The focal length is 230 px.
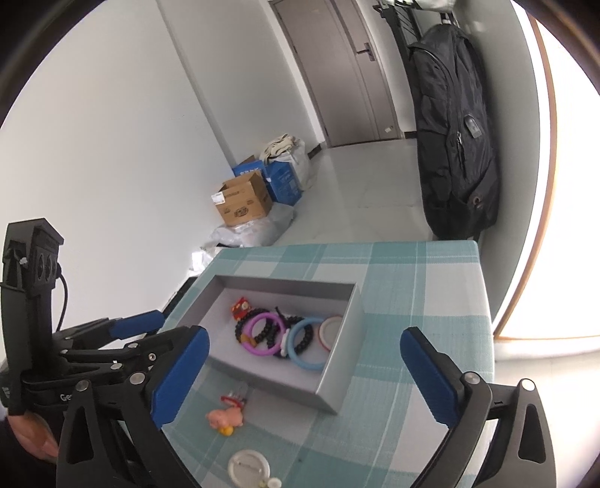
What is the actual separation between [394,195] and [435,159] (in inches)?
37.18

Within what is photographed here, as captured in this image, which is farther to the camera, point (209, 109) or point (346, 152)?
point (346, 152)

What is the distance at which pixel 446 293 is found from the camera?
21.1 cm

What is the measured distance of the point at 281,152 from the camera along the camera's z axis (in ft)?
4.562

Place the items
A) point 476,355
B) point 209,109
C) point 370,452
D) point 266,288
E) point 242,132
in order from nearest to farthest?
point 370,452, point 476,355, point 266,288, point 209,109, point 242,132

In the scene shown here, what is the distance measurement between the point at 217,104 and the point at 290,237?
1.030 m

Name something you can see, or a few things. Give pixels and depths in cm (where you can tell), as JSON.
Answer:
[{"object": "blue ring bracelet", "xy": [306, 344]}, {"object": "grey open box", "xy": [341, 379], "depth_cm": 16.2}, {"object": "pink pig keychain", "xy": [225, 417], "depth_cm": 17.0}, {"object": "white round badge", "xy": [248, 469]}, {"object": "purple ring bracelet", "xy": [263, 334]}]

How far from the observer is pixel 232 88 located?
49.39 inches

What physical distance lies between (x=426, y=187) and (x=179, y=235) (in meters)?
1.123

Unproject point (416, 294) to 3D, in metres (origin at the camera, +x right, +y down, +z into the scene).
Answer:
(0.119, 0.036, 0.227)

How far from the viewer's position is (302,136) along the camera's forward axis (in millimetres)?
2114

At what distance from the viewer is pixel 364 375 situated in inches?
7.22

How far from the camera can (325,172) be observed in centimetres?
182.1

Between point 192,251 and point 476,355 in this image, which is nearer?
point 476,355

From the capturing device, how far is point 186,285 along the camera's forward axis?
1.101m

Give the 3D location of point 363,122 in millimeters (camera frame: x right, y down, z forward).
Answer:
(608, -1455, 2061)

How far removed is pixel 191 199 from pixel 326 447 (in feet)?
4.136

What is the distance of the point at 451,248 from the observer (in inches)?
9.94
